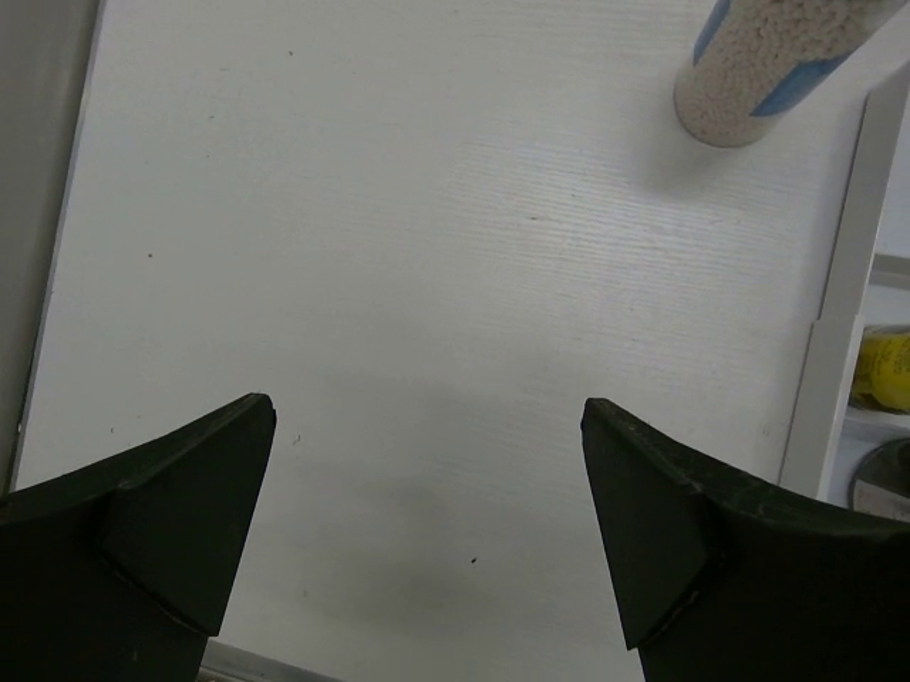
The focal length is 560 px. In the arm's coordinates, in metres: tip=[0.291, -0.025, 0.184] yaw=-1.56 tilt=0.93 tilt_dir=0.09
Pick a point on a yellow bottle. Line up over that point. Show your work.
Yellow bottle: pixel (879, 387)
Where the gripper would land: (473, 387)
Error right in the image ≈ 0.187 m
Error up in the image ≈ 0.002 m
Image right, in the arm's axes = (cos(yaw), sin(yaw)) = (cos(-1.56), sin(-1.56)) = (0.011, -1.000)
Image up, in the arm's axes = (-sin(yaw), cos(yaw)) = (1.000, 0.011)
Move = error right * image right + error up * image up = 0.187 * (0.011, -1.000) + 0.002 * (1.000, 0.011) = (0.004, -0.187) m
Target = tip + move = (0.291, -0.025) + (0.004, -0.187) = (0.295, -0.212) m
Length of the move = sqrt(0.004^2 + (-0.187)^2) = 0.187 m
Lined up before the move (within 0.02 m)? 0.187 >= 0.02, so no
